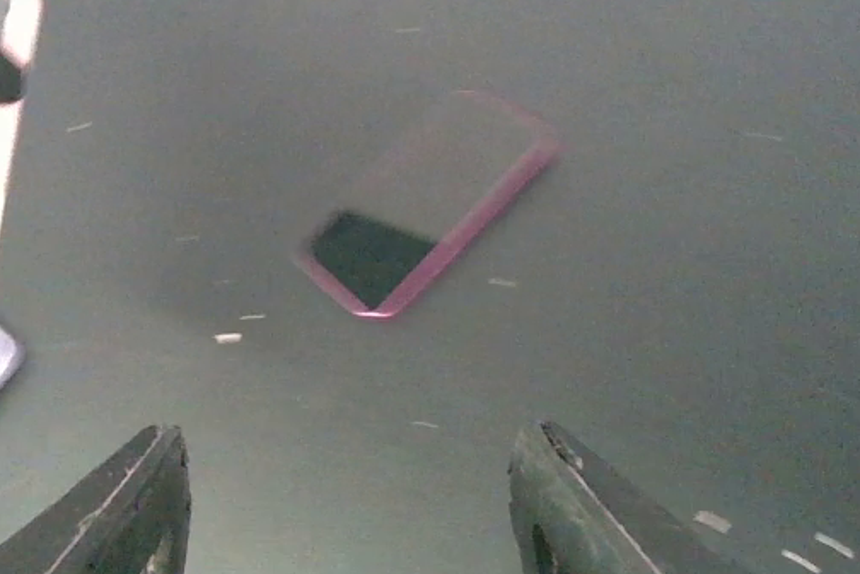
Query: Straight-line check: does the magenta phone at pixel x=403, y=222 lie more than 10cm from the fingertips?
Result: Yes
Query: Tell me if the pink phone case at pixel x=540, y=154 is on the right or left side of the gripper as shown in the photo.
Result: Right
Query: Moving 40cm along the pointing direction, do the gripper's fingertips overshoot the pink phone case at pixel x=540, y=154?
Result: Yes
